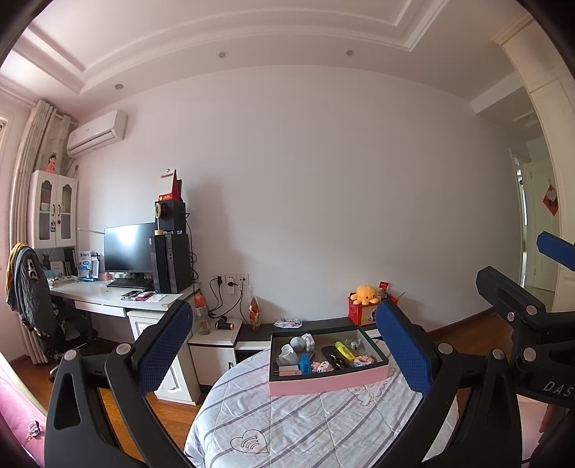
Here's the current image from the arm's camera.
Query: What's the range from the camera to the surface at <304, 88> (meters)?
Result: Relative to the camera, the surface at <304, 88> sits at a depth of 1.606 meters.
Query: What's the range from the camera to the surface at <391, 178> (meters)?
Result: Relative to the camera, the surface at <391, 178> sits at a depth of 1.614 meters.
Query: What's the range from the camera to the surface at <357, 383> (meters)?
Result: Relative to the camera, the surface at <357, 383> sits at a depth of 0.412 meters.
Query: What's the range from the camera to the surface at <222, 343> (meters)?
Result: Relative to the camera, the surface at <222, 343> sits at a depth of 1.184 meters.
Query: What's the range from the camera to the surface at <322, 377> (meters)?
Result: Relative to the camera, the surface at <322, 377> sits at a depth of 0.413 meters.
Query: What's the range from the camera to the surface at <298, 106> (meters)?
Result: Relative to the camera, the surface at <298, 106> sits at a depth of 1.603 meters.
